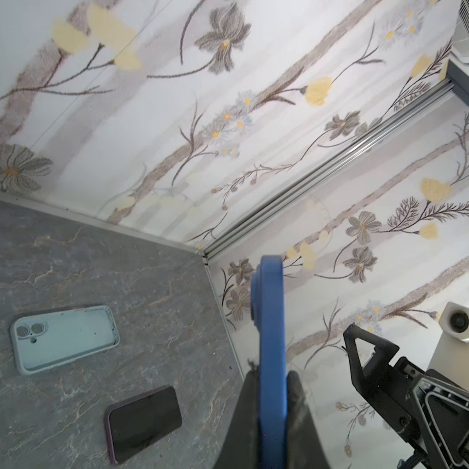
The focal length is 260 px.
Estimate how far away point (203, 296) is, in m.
0.798
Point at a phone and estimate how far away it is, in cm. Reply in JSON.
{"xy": [144, 417], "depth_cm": 45.0}
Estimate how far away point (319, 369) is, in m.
0.775
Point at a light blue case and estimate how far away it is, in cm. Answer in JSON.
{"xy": [58, 337], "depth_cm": 40.1}
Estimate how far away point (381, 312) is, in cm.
74.6
